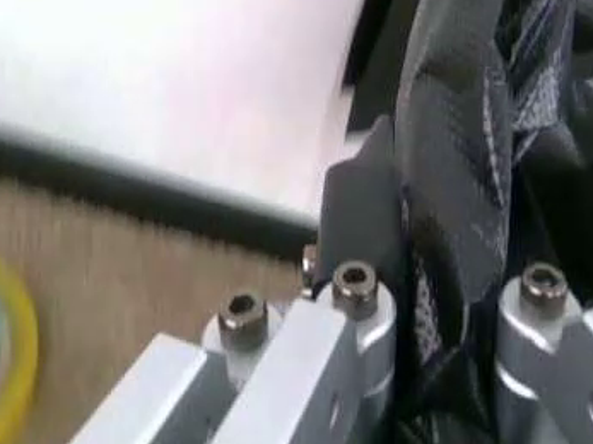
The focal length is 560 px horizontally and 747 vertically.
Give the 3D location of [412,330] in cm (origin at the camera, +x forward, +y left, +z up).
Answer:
(9.6, -2.1, -1.4)

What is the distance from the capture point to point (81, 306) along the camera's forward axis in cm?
50.1

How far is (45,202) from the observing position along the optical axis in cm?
52.9

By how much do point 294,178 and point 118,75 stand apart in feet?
0.536

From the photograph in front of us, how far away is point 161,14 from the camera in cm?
40.4

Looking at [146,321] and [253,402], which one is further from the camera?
[146,321]

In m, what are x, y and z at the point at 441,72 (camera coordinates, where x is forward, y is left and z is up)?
(0.106, -0.029, 0.022)

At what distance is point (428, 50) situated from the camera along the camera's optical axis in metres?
0.111

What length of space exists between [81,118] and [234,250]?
172mm

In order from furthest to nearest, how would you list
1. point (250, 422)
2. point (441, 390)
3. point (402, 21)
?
point (402, 21) → point (441, 390) → point (250, 422)

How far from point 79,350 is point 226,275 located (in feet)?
0.446

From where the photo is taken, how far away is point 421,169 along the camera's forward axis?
0.100 metres

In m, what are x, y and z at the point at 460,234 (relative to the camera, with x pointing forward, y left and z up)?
(0.092, -0.028, -0.002)

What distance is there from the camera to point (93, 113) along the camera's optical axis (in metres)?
0.470

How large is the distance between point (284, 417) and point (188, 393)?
0.017 metres

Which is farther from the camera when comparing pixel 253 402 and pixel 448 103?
pixel 448 103

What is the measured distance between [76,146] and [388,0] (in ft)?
0.984

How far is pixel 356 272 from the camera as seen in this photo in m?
0.092

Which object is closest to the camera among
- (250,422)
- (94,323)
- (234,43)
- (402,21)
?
(250,422)

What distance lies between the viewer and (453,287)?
90mm

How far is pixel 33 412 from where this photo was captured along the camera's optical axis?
45.6 cm

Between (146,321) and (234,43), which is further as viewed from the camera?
(146,321)

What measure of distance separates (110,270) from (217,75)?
177 millimetres
